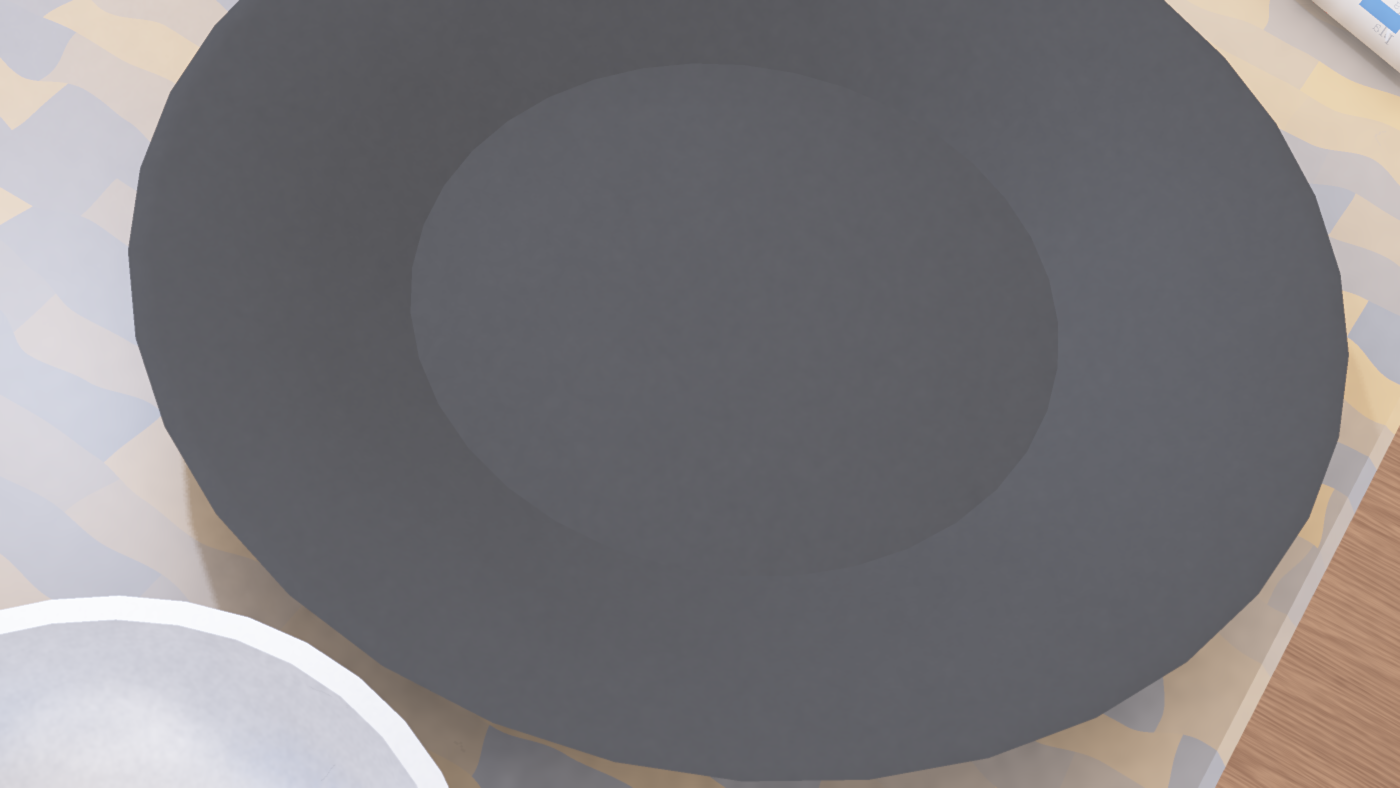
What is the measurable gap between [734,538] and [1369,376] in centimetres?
10.3

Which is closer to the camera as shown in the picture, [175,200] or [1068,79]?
[175,200]

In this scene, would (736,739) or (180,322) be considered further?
(180,322)

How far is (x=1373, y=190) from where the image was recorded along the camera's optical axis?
31.3 cm

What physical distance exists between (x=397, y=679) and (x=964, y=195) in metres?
0.116

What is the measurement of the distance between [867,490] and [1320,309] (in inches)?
2.70

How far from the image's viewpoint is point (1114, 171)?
0.966 ft

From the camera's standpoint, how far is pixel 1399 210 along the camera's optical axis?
0.311 m

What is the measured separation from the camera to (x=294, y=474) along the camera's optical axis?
0.242m

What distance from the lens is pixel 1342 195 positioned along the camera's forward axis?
0.312 m

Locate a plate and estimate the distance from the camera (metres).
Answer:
(744,357), 0.275 metres

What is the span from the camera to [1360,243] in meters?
0.306

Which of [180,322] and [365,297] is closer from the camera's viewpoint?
[180,322]

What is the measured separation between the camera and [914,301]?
0.285m

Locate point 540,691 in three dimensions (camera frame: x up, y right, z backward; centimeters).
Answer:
(-3.5, -1.9, -22.5)

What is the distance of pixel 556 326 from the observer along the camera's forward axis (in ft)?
0.903

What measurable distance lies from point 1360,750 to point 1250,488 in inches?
35.31

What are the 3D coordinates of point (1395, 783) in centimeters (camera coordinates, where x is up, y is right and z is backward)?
(-21.5, 38.4, -106.9)
